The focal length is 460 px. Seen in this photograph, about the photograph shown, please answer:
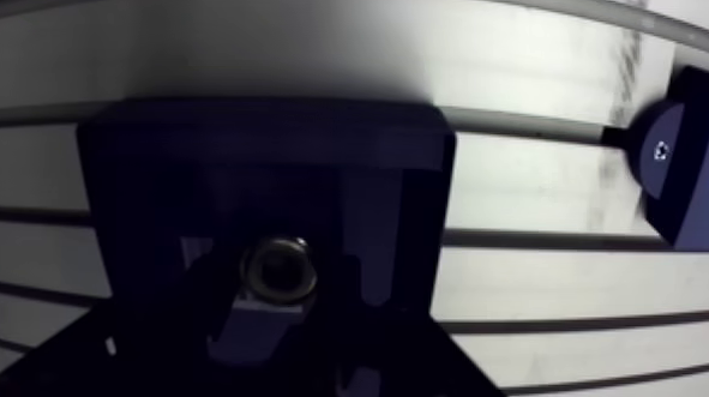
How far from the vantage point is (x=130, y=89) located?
159 millimetres

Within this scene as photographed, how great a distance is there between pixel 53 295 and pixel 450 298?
0.210 metres

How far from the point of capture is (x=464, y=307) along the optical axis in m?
0.203

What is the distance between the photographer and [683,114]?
0.491 feet

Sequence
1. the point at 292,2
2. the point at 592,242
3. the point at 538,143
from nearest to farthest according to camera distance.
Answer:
the point at 292,2 < the point at 538,143 < the point at 592,242

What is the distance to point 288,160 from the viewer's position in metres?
0.141

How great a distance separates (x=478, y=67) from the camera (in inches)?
6.14

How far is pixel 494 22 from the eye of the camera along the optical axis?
5.84 inches

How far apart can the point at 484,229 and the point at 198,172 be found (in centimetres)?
11.9

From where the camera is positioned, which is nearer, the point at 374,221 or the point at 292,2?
the point at 292,2

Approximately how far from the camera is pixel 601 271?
19.5 centimetres

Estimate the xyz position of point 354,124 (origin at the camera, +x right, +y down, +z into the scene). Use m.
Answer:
(0.000, -0.023, 0.141)

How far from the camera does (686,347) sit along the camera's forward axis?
222 millimetres

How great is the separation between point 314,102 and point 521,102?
0.076 meters

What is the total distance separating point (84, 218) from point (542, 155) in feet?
0.669

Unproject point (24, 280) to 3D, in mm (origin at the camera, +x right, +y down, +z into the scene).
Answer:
(-181, 43, 201)

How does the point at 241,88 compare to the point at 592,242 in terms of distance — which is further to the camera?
the point at 592,242

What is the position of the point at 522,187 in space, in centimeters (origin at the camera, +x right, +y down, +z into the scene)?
(6.7, -0.5, 17.6)

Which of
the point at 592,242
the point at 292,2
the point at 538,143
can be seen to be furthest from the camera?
the point at 592,242

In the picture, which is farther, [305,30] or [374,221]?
[374,221]

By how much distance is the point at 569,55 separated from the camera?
0.152 meters

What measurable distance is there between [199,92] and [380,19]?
0.231 ft

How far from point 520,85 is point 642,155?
6.0 centimetres
